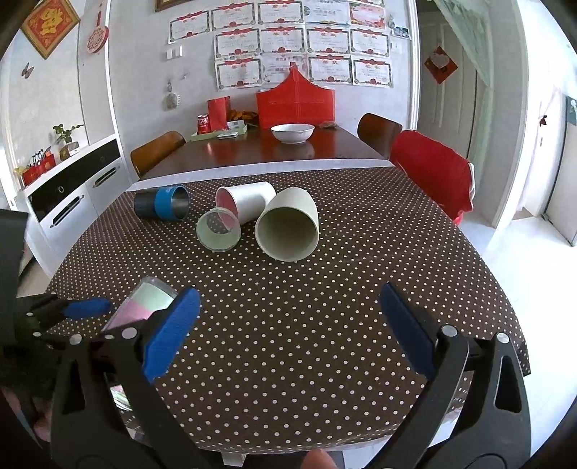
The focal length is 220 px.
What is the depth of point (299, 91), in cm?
103.4
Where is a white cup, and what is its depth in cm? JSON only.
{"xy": [287, 227], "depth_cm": 33.5}
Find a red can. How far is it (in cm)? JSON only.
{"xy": [203, 119], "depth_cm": 111.1}
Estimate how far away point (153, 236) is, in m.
0.368
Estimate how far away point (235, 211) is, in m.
0.344
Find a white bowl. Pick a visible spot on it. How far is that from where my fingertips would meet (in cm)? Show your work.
Where the fingertips would meet: pixel (291, 284), depth ≈ 12.9 cm
White bowl: pixel (291, 134), depth ≈ 79.7 cm
Forward = object depth - fingertip depth = 79.7 - 12.9 = 66.8 cm
Right of the fingertips ≈ 0.4 cm
Down from the fingertips ≈ -37.1 cm
Distance = √(forward² + right² + down²) = √(66.8² + 0.4² + (-37.1)²) = 76.4 cm
